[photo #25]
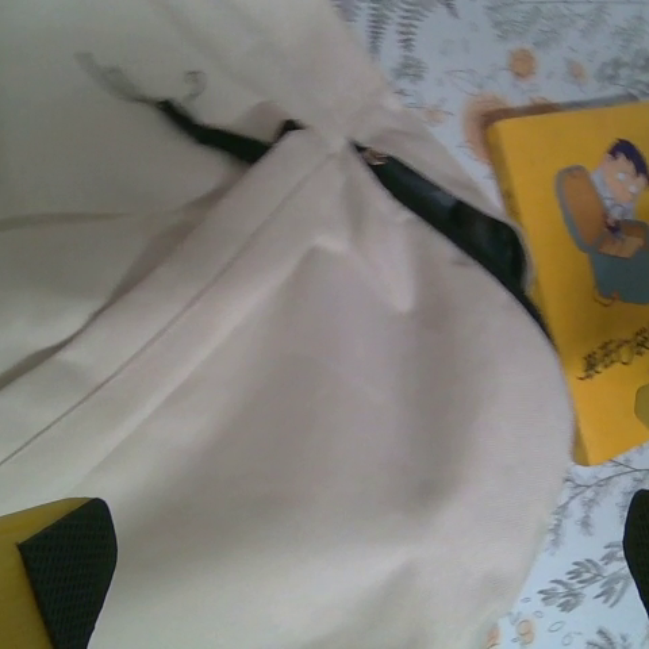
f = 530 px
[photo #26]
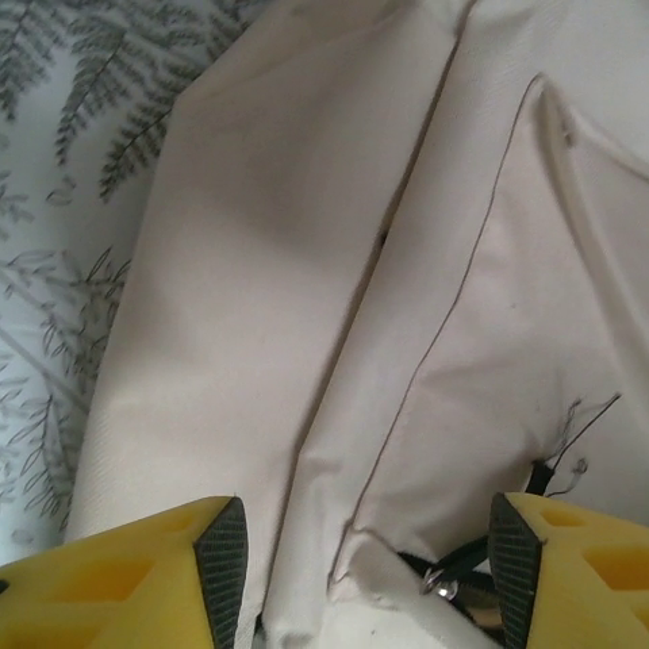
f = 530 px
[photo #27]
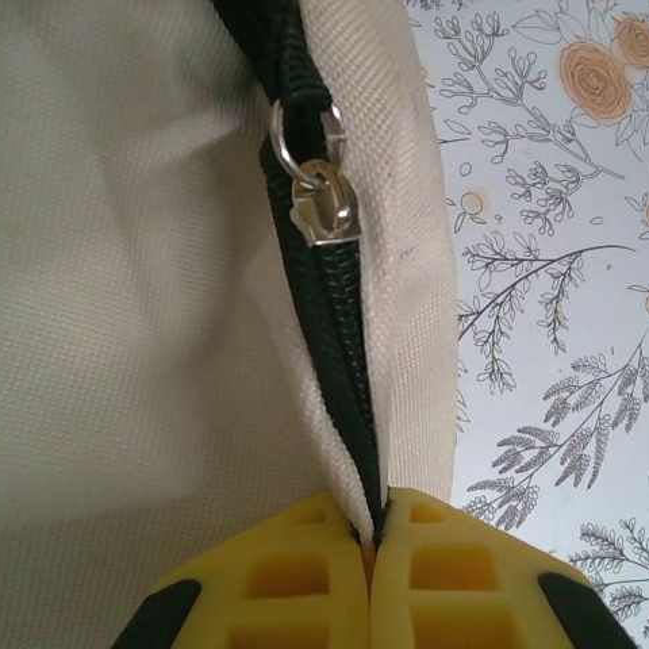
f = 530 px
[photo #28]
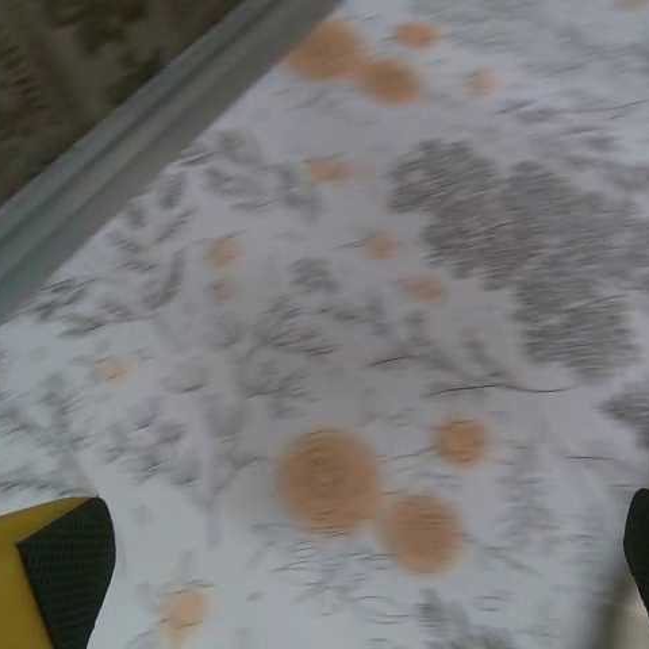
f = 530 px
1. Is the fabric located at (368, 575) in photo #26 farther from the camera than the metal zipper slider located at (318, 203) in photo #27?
Yep
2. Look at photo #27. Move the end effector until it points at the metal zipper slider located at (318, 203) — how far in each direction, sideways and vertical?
7 millimetres to the left and 55 millimetres up
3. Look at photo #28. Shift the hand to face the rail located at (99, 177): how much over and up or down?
122 millimetres to the left and 28 millimetres up
